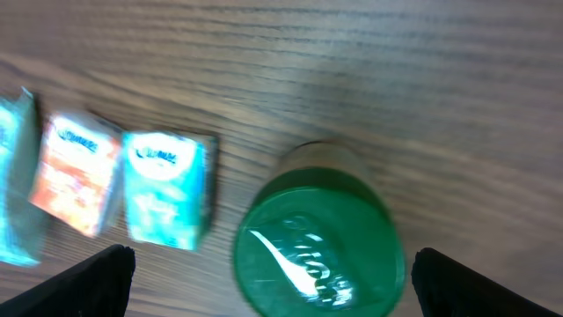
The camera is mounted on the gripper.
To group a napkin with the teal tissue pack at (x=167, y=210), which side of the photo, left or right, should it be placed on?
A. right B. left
B. left

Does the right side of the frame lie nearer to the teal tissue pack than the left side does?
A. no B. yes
A. no

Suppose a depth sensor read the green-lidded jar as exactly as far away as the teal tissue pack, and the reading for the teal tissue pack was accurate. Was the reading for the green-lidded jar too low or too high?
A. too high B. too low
A. too high

